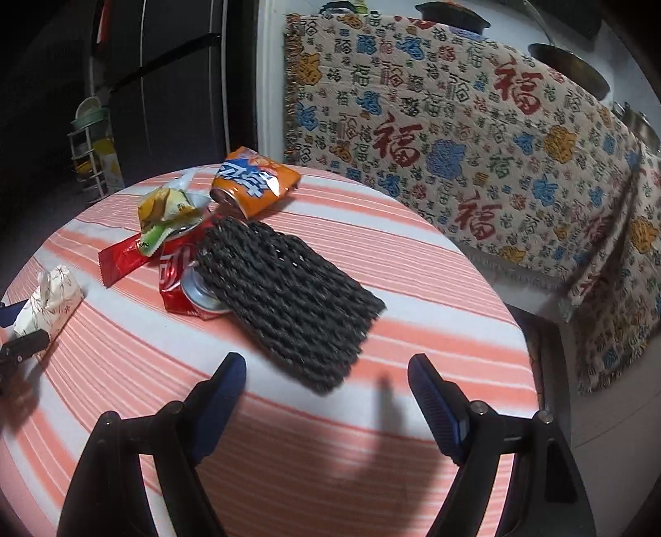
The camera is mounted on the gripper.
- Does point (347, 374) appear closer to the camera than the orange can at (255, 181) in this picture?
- yep
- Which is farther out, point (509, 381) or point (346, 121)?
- point (346, 121)
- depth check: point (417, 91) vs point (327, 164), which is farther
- point (327, 164)
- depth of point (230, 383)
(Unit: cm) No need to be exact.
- 10 centimeters
